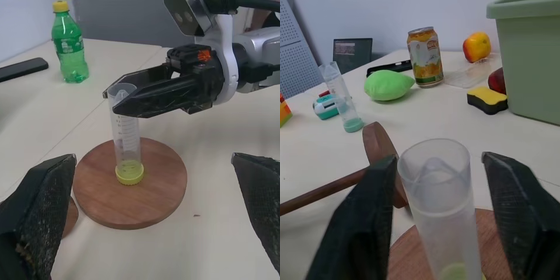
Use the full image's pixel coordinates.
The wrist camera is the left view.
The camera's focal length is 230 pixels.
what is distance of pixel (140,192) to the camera About 26.1 cm.
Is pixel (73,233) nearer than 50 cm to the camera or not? Yes
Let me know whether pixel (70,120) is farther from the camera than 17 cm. Yes
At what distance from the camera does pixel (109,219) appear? 23.6 cm, roughly.
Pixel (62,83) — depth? About 51.2 cm.
